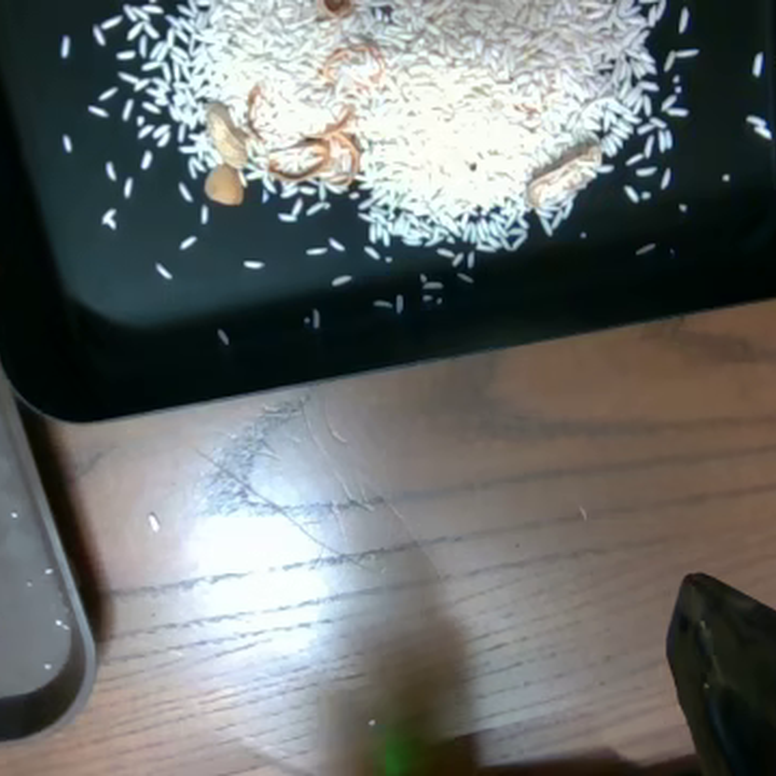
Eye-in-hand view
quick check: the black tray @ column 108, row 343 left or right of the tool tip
That's left.
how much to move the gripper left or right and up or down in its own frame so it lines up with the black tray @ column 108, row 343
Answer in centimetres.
You'd move 7.6 centimetres to the left and 2.2 centimetres down.
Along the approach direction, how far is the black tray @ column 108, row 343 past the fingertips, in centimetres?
About 16.9 centimetres along the axis.
